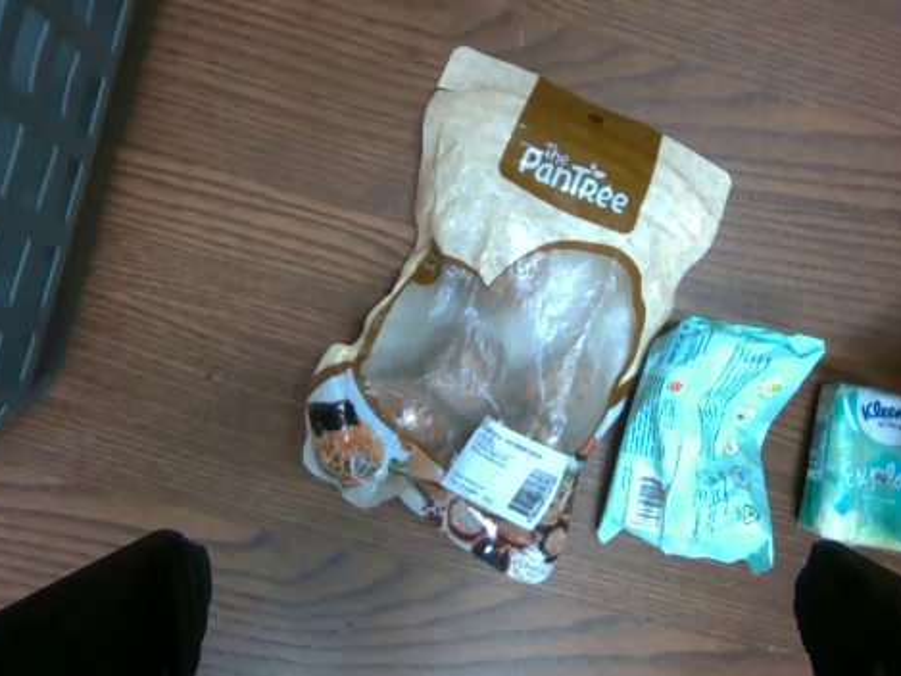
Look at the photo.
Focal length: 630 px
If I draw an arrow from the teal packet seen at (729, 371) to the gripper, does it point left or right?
Left.

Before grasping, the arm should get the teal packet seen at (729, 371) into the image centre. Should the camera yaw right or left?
Right.

